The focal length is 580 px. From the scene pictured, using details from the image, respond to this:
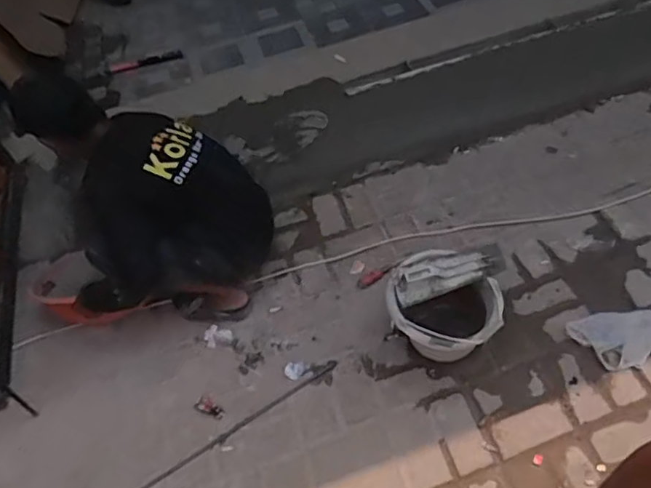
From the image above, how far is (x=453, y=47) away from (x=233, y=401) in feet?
5.303

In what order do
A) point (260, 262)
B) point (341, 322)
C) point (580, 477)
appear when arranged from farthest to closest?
point (260, 262) > point (341, 322) > point (580, 477)

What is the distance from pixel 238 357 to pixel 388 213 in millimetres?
709

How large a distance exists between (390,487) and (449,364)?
34.0cm

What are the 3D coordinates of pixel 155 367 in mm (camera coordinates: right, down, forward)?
(-478, 352, 1785)

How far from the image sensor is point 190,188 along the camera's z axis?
1603 millimetres

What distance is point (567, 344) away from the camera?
1.503 metres

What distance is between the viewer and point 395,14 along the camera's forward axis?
271.8cm

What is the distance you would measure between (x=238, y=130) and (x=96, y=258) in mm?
826

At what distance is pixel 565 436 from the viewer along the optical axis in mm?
1368

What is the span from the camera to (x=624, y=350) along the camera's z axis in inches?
56.92

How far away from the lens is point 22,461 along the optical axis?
168.7cm

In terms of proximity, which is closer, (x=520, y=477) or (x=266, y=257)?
(x=520, y=477)

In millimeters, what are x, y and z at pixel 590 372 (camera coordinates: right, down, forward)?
(688, 333, 1446)

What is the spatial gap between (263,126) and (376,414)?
1.226 m

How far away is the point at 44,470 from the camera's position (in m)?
1.661

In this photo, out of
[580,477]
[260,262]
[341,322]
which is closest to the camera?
[580,477]

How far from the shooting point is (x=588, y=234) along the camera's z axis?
1697 millimetres

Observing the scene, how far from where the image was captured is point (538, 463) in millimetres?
1341

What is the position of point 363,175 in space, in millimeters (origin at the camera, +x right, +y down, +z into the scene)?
(145, -255, 2161)

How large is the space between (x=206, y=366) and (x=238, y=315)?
175 millimetres

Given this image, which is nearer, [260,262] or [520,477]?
[520,477]

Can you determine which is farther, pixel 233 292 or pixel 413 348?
pixel 233 292
